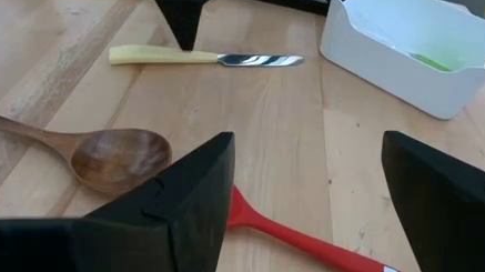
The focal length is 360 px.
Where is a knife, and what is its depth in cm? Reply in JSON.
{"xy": [131, 53], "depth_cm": 36.2}
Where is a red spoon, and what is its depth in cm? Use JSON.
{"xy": [353, 264], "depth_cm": 24.3}
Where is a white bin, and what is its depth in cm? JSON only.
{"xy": [390, 24], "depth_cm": 51.0}
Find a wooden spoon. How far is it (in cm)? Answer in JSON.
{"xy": [117, 158], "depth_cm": 25.7}
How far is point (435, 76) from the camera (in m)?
0.379
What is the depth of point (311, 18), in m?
0.527
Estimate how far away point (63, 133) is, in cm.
27.1
